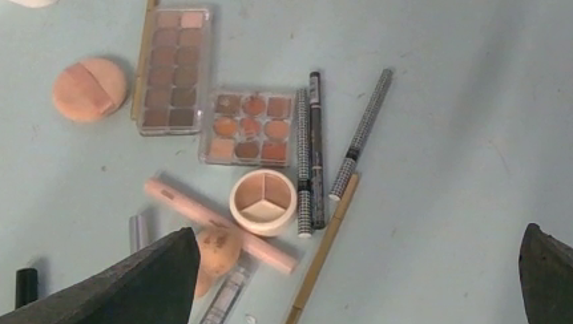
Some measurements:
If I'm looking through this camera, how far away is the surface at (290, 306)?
About 16 inches.

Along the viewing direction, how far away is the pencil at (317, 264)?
The pencil at (317, 264) sits about 16 inches away.

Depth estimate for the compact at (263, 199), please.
Roughly 17 inches from the viewpoint.

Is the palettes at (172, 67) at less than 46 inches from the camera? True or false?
True.

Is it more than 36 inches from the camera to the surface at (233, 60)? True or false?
False.

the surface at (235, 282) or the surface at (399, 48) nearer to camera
The surface at (235, 282) is nearer the lens.

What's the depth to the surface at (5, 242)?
17 inches or so.

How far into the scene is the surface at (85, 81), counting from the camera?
I'd estimate 19 inches.

